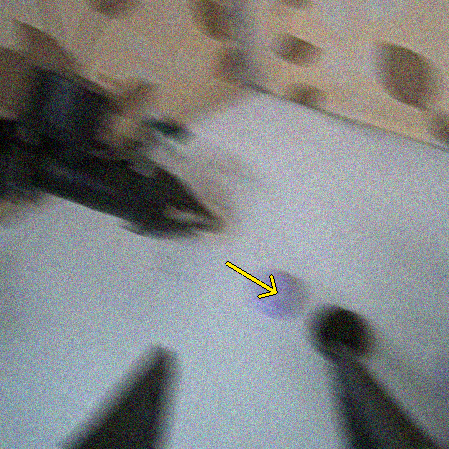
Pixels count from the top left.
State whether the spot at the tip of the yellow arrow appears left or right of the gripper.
right
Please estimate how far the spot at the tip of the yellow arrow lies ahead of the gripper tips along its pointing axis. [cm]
14.9
